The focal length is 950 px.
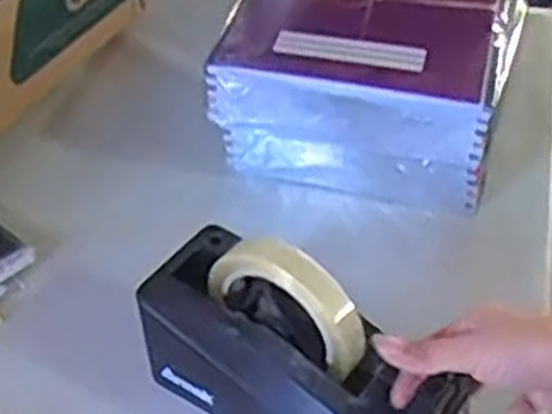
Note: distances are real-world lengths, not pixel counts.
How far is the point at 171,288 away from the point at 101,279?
147 mm

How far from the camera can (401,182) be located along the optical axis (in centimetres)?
74.2

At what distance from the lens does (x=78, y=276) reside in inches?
27.85

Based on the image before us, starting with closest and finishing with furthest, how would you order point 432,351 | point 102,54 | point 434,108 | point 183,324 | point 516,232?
1. point 432,351
2. point 183,324
3. point 434,108
4. point 516,232
5. point 102,54

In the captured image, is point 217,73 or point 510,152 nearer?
point 217,73

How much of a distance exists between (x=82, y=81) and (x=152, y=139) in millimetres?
119

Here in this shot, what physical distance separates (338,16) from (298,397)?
1.088ft

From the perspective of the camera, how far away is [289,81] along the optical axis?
693 millimetres

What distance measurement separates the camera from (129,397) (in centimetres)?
62.2

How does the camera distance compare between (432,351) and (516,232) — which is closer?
(432,351)

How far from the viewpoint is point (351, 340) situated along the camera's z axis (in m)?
0.529

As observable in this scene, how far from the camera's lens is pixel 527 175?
76.9 centimetres

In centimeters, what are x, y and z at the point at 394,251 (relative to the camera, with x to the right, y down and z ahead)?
(9.1, 3.5, 73.0)

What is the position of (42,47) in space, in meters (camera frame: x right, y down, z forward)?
(-0.202, -0.137, 0.851)

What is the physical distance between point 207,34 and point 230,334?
0.418 m

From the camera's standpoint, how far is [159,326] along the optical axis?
57.7 cm

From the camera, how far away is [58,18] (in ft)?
2.763

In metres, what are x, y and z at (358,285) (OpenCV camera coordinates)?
(0.065, 0.062, 0.747)

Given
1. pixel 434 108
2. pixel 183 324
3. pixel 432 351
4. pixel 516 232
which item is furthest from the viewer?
pixel 516 232

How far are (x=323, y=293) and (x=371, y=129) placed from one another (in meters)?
0.206

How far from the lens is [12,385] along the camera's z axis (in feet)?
2.072

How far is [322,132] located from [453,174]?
0.106 m

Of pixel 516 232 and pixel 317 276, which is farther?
pixel 516 232
